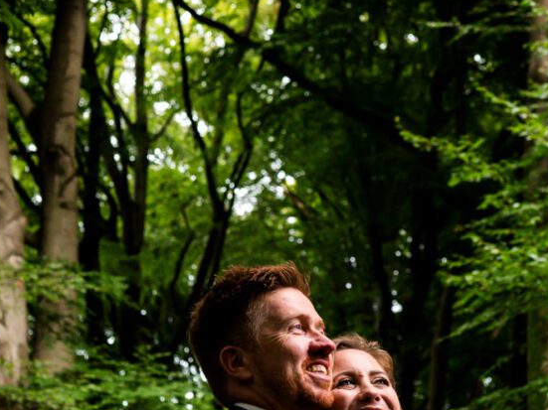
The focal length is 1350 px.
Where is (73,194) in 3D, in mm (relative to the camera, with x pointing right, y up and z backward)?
(-2098, 113, -14275)

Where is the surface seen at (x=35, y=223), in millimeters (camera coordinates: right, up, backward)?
(-2938, -235, -16831)

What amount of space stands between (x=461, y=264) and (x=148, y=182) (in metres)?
10.3

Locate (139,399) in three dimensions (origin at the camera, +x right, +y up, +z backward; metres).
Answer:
(-1.18, -1.71, -11.92)

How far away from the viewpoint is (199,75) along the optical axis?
65.6 ft

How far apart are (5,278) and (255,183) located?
28.0 ft

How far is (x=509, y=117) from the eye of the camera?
1397cm

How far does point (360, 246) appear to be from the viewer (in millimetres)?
19019

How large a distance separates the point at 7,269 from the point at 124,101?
32.4 feet

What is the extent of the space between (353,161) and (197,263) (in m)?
4.33

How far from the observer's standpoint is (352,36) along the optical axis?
16986mm

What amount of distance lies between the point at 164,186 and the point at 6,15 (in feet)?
45.6

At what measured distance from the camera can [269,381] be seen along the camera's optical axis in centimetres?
294

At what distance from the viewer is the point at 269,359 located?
2952 mm

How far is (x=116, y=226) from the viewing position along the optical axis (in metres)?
19.4

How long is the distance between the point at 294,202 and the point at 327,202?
979mm

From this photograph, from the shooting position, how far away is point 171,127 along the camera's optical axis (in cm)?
2175

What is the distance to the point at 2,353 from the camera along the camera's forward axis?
39.6 feet
